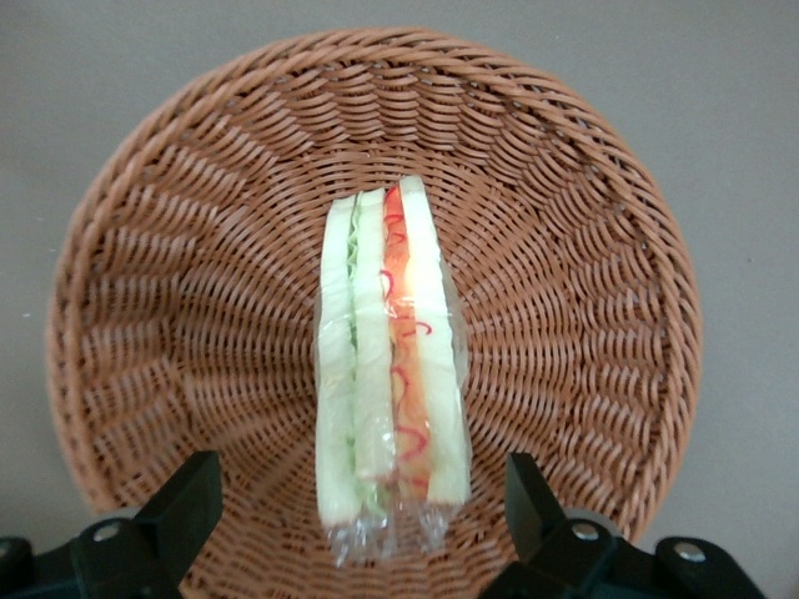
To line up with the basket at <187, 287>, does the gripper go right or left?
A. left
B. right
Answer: A. left
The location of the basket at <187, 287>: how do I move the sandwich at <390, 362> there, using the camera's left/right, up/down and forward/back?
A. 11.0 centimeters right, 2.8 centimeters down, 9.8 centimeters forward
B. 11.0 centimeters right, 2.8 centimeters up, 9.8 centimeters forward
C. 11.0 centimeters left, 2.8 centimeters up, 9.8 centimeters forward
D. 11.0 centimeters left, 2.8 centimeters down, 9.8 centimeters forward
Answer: C. 11.0 centimeters left, 2.8 centimeters up, 9.8 centimeters forward
